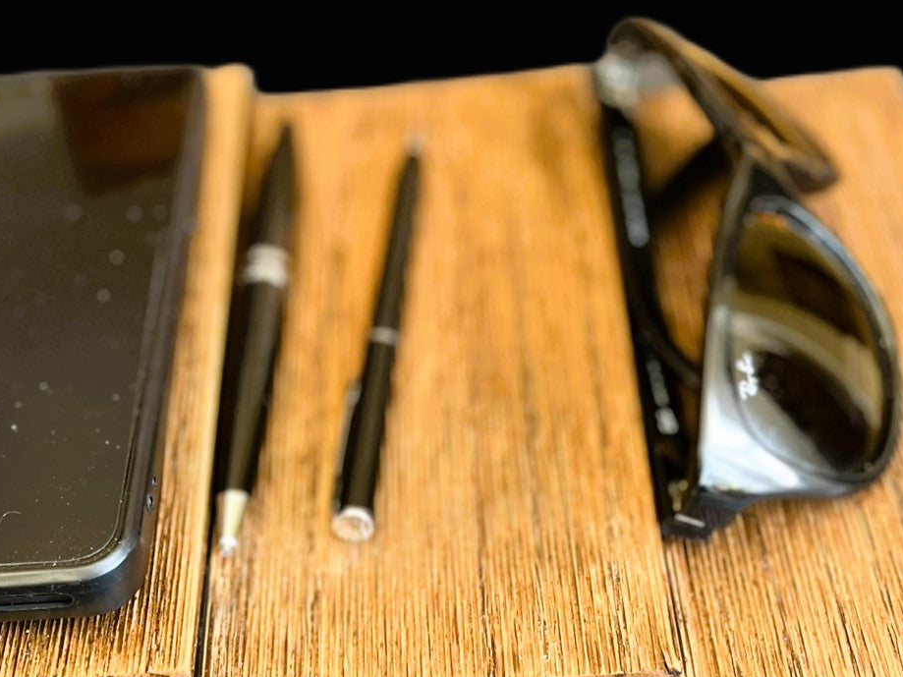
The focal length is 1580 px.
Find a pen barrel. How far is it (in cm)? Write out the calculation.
Position in the image: (250, 369)
Edges: (234, 487), (269, 246)
Apparent size = √((269 - 234)² + (487 - 246)²) = 244 px
Physical size ≈ 5.0 cm
Distance from the camera = focal length · physical size / apparent size = 1580 · 5.0 / 244 = 32.4 cm
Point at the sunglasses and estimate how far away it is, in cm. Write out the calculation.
Position in the image: (758, 313)
Edges: (666, 28), (795, 495)
Apparent size = √((795 - 666)² + (495 - 28)²) = 484 px
Physical size ≈ 9.8 cm
Distance from the camera = focal length · physical size / apparent size = 1580 · 9.8 / 484 = 32.0 cm
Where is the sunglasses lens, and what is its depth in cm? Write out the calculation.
Position in the image: (807, 346)
Edges: (765, 197), (845, 476)
Apparent size = √((845 - 765)² + (476 - 197)²) = 290 px
Physical size ≈ 5.8 cm
Distance from the camera = focal length · physical size / apparent size = 1580 · 5.8 / 290 = 31.6 cm
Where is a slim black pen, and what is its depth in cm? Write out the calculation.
Position in the image: (253, 344)
Edges: (224, 550), (285, 125)
Apparent size = √((285 - 224)² + (550 - 125)²) = 429 px
Physical size ≈ 8.9 cm
Distance from the camera = focal length · physical size / apparent size = 1580 · 8.9 / 429 = 32.8 cm
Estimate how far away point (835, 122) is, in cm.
37.7
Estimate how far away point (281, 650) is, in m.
0.29
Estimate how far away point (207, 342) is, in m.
0.32
